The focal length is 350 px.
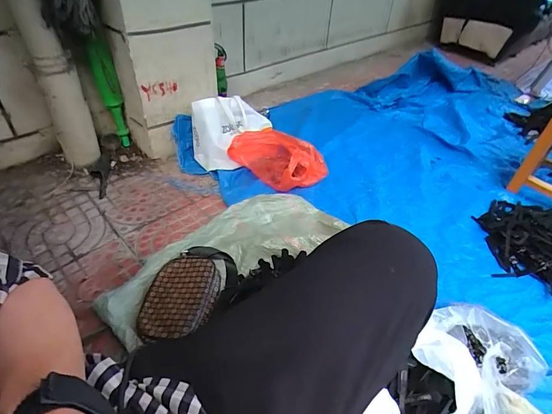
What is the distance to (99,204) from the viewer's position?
107.5 centimetres

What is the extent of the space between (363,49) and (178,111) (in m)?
1.261

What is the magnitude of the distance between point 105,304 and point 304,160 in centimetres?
68.1

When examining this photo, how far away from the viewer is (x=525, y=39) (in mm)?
2112

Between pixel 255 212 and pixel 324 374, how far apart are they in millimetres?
766

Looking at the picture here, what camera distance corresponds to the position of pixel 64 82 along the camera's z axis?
1006 mm

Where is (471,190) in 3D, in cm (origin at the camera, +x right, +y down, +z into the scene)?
(67.8, -5.7, 122.0)

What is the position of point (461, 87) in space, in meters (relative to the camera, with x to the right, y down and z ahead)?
(0.946, -0.608, 1.789)

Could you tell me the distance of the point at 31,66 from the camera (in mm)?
966

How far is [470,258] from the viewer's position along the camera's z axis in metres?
1.013

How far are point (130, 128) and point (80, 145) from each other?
19.7 cm

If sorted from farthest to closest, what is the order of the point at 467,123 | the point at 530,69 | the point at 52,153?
the point at 530,69
the point at 467,123
the point at 52,153

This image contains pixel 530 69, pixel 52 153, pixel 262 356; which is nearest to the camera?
pixel 262 356

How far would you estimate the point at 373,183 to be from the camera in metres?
1.262

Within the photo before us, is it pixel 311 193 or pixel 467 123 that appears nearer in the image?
pixel 311 193

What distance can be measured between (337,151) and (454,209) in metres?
0.457

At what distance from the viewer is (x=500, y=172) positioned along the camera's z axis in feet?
4.393

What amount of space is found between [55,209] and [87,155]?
19.4cm

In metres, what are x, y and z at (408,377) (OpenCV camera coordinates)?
(0.251, 0.324, 0.668)

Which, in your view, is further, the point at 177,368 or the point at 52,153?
the point at 52,153

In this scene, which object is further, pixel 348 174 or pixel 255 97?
pixel 255 97

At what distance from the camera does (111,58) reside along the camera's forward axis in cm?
104.7

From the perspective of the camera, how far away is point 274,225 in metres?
1.041
